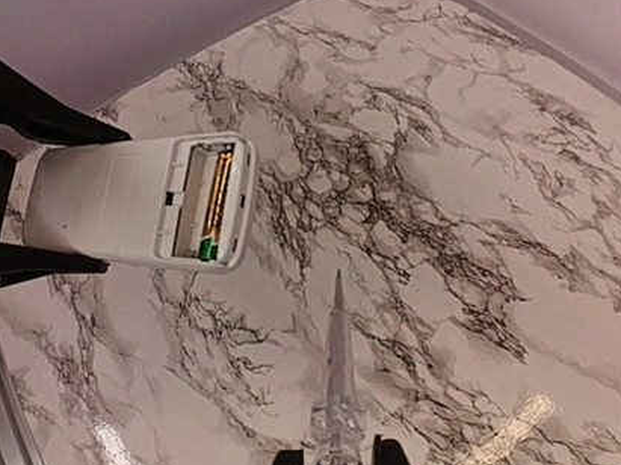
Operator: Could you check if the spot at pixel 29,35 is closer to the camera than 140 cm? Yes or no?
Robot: yes
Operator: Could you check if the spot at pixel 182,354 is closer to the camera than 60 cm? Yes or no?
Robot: yes
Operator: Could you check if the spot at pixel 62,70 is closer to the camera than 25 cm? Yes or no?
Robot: no
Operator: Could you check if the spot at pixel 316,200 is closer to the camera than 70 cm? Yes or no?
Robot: yes
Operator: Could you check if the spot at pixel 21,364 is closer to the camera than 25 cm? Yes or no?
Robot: no
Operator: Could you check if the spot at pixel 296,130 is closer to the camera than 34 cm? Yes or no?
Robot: no
